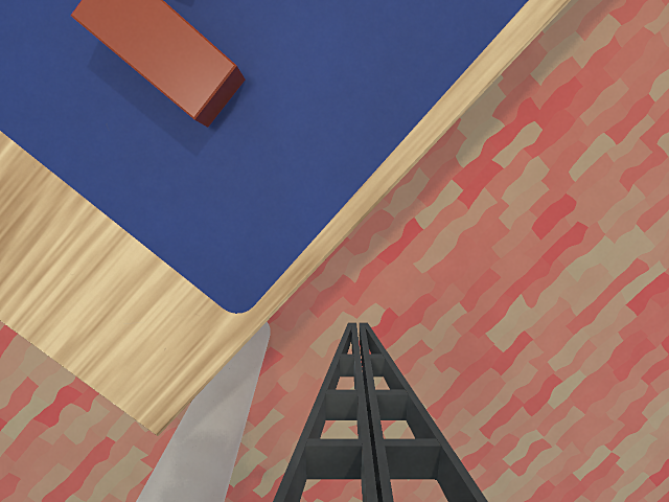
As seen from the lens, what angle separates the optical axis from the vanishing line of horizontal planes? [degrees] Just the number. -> 80
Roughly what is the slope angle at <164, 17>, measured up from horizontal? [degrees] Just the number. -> 0
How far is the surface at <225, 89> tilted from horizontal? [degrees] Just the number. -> 89
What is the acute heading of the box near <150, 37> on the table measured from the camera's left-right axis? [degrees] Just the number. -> 40
